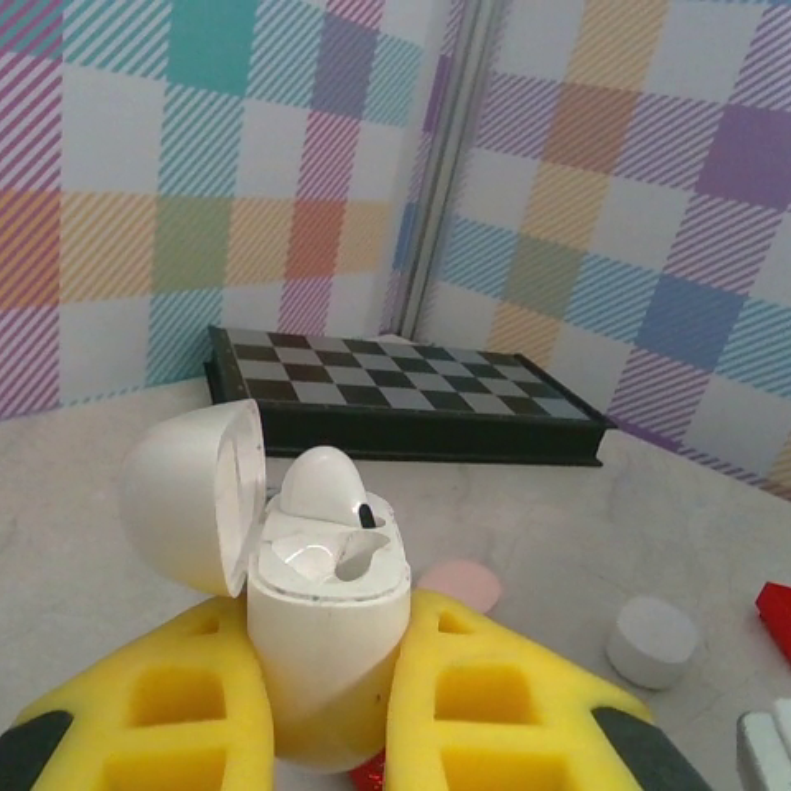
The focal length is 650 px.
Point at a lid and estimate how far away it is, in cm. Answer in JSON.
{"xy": [195, 477], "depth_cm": 7.2}
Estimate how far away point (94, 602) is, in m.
0.337
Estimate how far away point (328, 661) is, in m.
0.071
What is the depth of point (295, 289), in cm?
73.2
